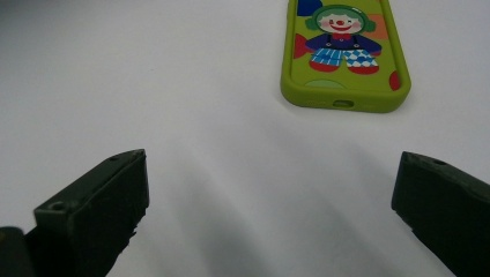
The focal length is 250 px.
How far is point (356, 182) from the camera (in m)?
0.127
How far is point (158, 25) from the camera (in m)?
0.216
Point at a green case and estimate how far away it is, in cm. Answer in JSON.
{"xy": [346, 72], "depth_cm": 15.4}
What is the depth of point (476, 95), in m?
0.150
